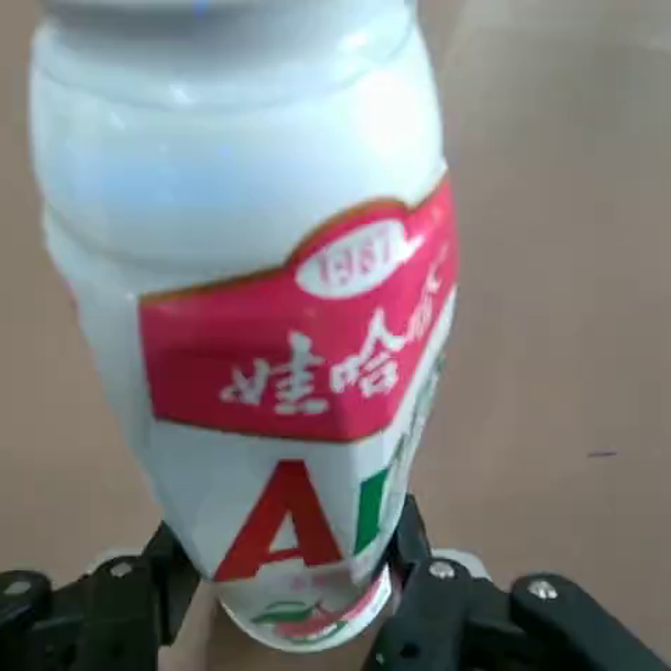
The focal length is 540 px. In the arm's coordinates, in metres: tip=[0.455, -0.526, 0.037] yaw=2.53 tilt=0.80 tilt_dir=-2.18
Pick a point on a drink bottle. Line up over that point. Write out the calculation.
Drink bottle: at (285, 320)
Where the gripper would land: (307, 561)
Offset right in the image ≈ 0.006 m (measured in the arm's xy plane; from this camera angle, the point appears left of the landing spot)
Offset up in the image ≈ -0.019 m (measured in the arm's xy plane; from this camera angle, the point appears above the landing spot)
Image right, in the arm's axes = (cos(yaw), sin(yaw)) = (cos(2.53), sin(2.53)) = (-0.819, 0.574)
Image up, in the arm's axes = (-sin(yaw), cos(yaw)) = (-0.574, -0.819)
Move = offset right × image right + offset up × image up = 0.006 × (-0.819, 0.574) + (-0.019) × (-0.574, -0.819) = (0.006, 0.019) m
Goal = tip + move = (0.455, -0.526) + (0.006, 0.019) = (0.461, -0.507) m
Length of the move = √(0.006² + 0.019²) = 0.01992 m
Lined up before the move (within 0.02 m)? 0.01992 < 0.02, so yes
